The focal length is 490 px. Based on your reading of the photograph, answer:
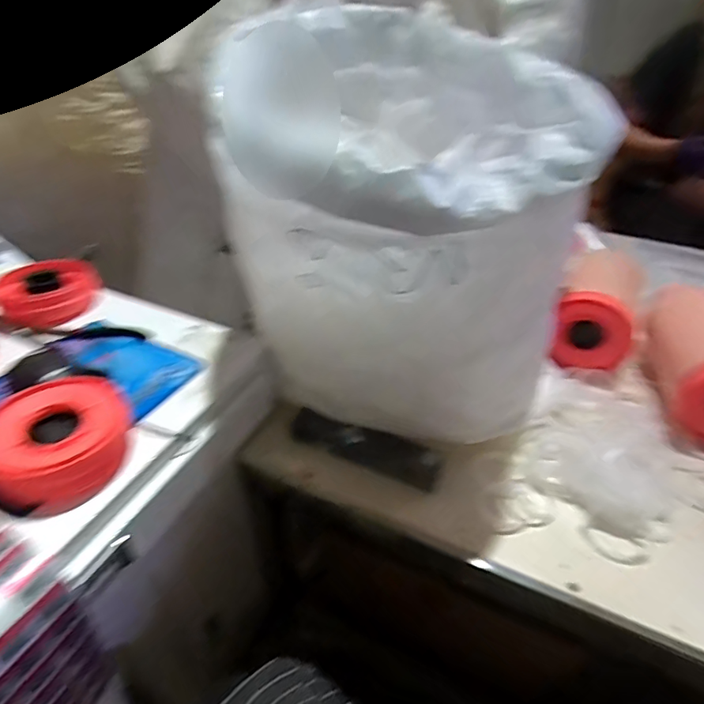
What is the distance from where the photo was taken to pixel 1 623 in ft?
1.213

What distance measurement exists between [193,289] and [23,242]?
0.674 m

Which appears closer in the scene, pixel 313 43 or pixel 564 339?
pixel 313 43

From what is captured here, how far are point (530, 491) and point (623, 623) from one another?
0.156m

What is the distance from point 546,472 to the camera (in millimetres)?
626

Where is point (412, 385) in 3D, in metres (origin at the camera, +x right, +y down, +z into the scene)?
(0.066, 0.038, 0.542)

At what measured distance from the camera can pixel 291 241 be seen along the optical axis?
0.429 m

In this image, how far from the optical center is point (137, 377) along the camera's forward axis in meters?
0.579

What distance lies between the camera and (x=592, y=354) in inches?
31.02

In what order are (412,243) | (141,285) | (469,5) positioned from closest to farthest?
(412,243) → (469,5) → (141,285)

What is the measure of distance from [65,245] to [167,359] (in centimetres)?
92.8

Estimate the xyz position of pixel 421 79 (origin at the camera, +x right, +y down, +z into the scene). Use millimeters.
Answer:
(81, -319, 571)

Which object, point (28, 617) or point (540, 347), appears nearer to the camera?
point (28, 617)

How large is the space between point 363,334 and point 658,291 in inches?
25.95

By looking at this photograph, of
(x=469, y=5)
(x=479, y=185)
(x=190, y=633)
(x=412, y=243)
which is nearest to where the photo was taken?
(x=479, y=185)

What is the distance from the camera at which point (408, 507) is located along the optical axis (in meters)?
0.584

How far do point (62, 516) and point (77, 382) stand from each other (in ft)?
0.431

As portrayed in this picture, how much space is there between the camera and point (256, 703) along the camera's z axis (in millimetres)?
401

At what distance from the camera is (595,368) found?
801 mm

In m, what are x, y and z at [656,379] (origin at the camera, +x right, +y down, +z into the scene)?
(0.480, 0.044, 0.782)

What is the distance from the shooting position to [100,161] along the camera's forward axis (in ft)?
3.821

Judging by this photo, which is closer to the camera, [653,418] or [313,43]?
[313,43]

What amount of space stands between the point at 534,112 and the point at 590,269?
0.540 meters
